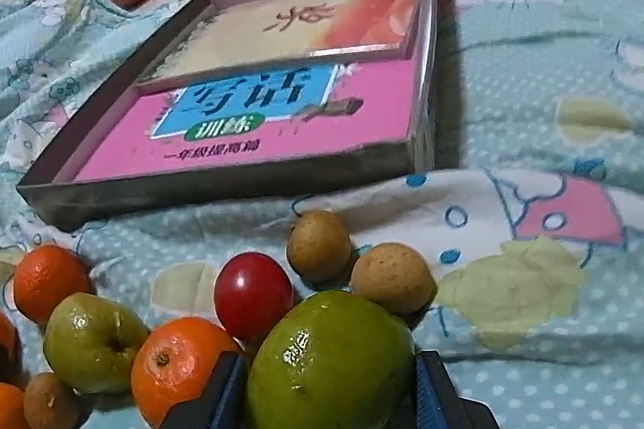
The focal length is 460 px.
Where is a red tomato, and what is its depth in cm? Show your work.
Position in the image: (253, 288)
Edges: (222, 324), (278, 264)
Apparent size = √((278 − 222)² + (324 − 264)²) = 82 px
Actual size ≈ 2.7 cm
Distance = focal length × actual size / apparent size = 460 × 2.7 / 82 = 15.1 cm
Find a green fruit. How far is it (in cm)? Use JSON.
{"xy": [331, 371], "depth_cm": 10.4}
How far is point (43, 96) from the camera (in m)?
0.33
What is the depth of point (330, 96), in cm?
24.0
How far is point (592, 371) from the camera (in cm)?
11.1
